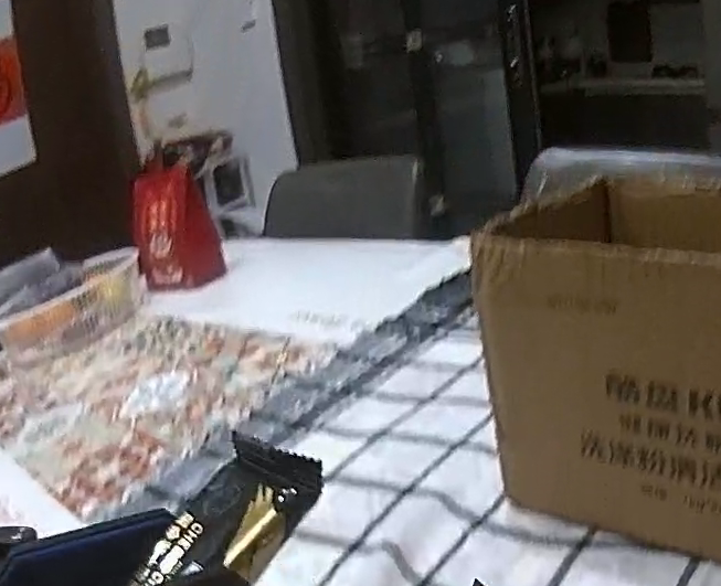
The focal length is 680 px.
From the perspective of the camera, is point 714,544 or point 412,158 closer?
point 714,544

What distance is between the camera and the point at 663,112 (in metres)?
3.21

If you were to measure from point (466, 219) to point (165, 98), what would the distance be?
50.30 inches

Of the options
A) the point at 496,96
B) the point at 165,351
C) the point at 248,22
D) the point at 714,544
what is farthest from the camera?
the point at 248,22

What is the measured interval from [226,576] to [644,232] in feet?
1.07

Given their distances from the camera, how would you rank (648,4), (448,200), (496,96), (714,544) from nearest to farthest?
(714,544) < (496,96) < (448,200) < (648,4)

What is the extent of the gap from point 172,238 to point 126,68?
1678 millimetres

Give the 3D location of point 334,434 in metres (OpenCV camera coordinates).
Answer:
(-0.020, 0.099, 0.479)

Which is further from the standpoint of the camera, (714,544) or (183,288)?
(183,288)

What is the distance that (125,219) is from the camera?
8.127 ft

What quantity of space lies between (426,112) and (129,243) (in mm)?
1209

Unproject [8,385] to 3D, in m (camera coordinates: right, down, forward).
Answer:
(-0.504, 0.091, 0.869)

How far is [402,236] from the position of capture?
0.98 metres

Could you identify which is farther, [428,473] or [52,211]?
[52,211]

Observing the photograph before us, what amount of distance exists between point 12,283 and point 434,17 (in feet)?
4.14

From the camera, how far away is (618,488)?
0.29 m

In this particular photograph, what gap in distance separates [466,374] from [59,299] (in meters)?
0.63

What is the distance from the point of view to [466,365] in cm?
53.1

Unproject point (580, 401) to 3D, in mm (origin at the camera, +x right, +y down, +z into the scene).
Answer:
(96, 47, 286)

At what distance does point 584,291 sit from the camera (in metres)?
0.26

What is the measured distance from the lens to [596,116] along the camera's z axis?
3.49m

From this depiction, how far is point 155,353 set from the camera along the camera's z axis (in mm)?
783

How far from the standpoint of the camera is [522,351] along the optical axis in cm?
29.9
